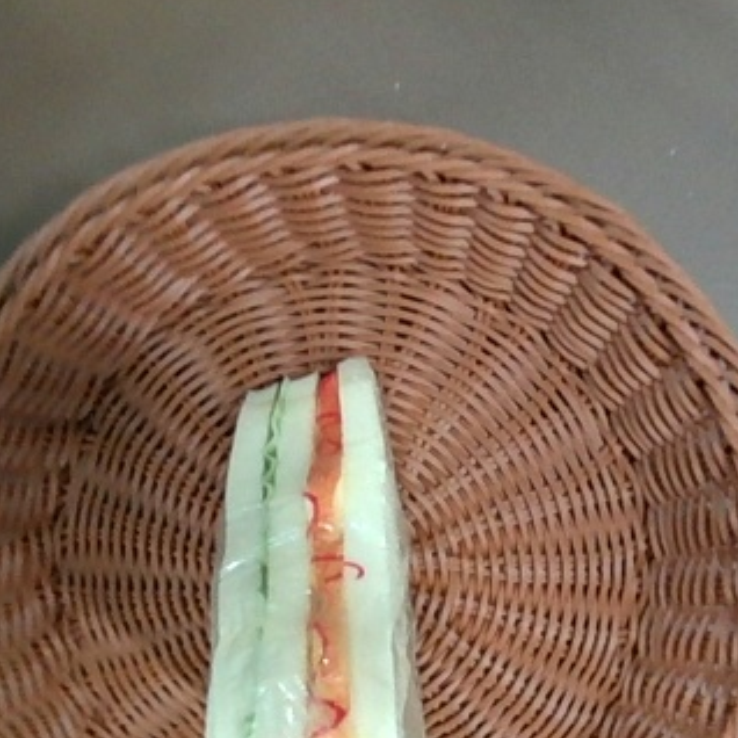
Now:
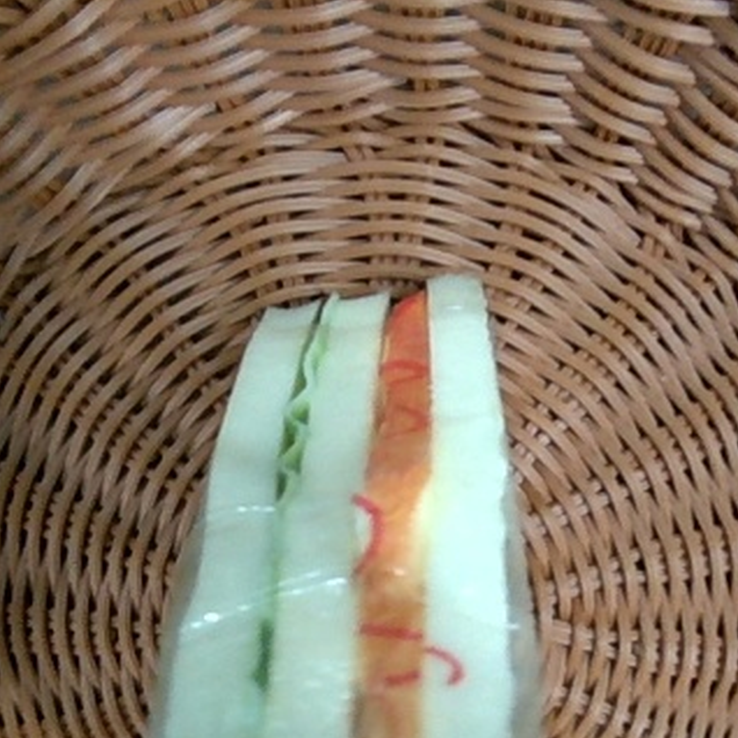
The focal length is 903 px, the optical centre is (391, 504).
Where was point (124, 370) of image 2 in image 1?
[170, 439]
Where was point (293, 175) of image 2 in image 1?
[255, 306]
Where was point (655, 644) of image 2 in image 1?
[515, 564]
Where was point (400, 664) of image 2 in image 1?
[331, 572]
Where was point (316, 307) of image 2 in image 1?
[277, 387]
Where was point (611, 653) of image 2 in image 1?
[487, 573]
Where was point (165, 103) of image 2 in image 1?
[173, 278]
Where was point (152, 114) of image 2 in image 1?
[167, 286]
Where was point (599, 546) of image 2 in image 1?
[471, 507]
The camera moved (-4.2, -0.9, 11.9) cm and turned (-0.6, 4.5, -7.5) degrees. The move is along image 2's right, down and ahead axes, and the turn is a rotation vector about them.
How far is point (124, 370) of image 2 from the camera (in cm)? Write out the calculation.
Match in image 1: (170, 439)
Lens distortion: small
Without the rotation = (170, 439) rotated by (0.6, -4.5, 7.5) degrees = (105, 394)
Shift in y = 394 - 370 = 24 px
Pixels from centre = 394 - 504 = -110 px
Depth = (focal length * move down - pixels from centre * move ahead) / shift = (903 * (-0.9) - (-110) * 11.9) / 24 = (-812.7 - (-1309)) / 24 = 496.3 / 24 = 20.7 cm
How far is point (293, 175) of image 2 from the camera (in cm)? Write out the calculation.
Match in image 1: (255, 306)
Lens distortion: small
Without the rotation = (255, 306) rotated by (0.6, -4.5, 7.5) degrees = (210, 272)
Shift in y = 272 - 175 = 97 px
Pixels from centre = 272 - 504 = -232 px
Depth = (focal length * move down - pixels from centre * move ahead) / shift = (903 * (-0.9) - (-232) * 11.9) / 97 = (-812.7 - (-2760.8)) / 97 = 1948.1 / 97 = 20.1 cm
